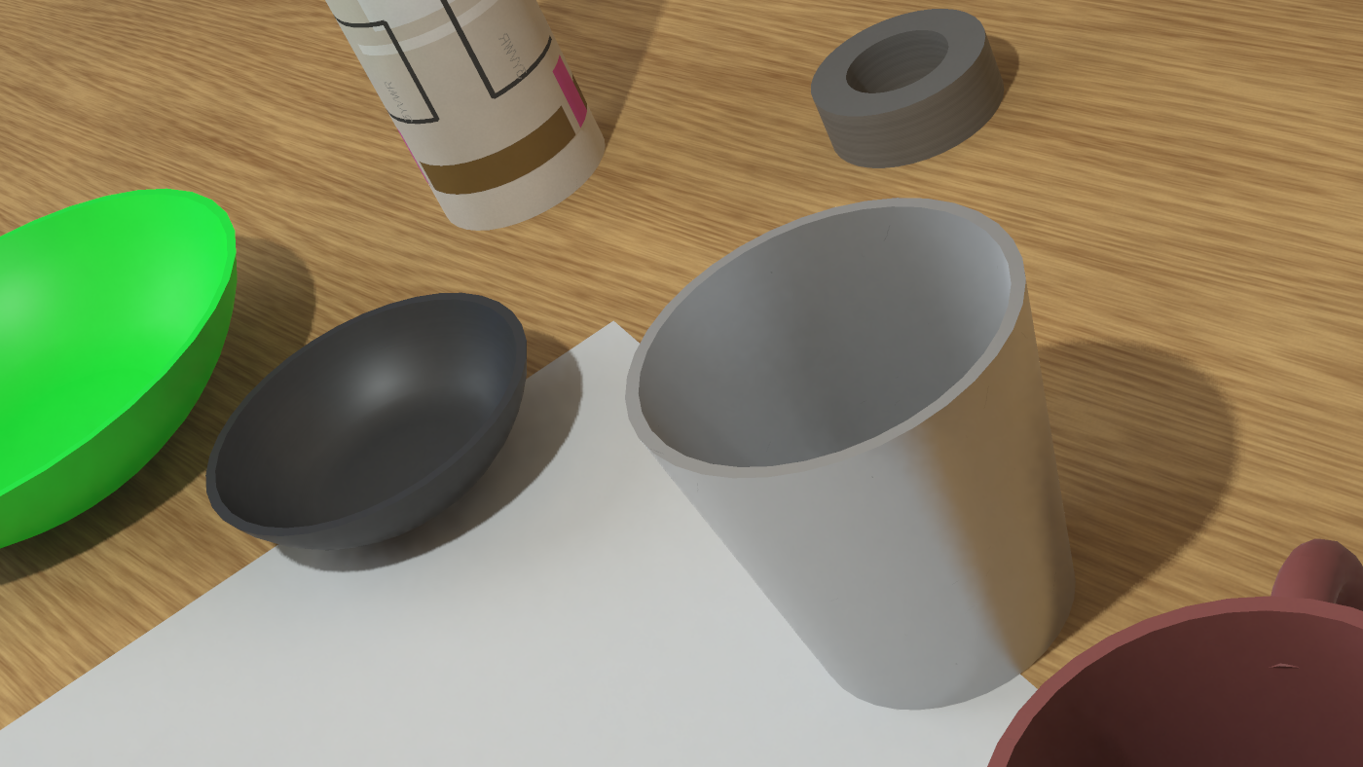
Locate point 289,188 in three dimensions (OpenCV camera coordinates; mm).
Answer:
(-142, -71, 769)

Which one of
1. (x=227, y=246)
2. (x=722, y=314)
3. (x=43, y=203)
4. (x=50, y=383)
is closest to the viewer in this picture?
(x=722, y=314)

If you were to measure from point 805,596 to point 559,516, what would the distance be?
0.14 m

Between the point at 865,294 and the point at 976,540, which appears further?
the point at 865,294

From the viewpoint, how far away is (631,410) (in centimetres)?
43.3

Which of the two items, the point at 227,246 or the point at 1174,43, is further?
the point at 227,246

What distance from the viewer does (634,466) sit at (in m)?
0.56

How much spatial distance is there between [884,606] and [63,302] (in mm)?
398

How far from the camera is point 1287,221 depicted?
533 mm

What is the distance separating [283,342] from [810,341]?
26.3 cm

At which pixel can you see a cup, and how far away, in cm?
[904, 513], 40.8 cm

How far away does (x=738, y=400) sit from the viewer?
46.8cm

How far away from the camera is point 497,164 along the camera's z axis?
0.67 m

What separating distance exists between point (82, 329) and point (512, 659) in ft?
0.90

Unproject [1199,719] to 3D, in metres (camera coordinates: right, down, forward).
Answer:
(0.084, 0.054, 0.342)

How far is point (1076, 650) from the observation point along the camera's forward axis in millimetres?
451

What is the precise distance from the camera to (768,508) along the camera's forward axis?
1.340 feet

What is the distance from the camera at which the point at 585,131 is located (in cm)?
68.7
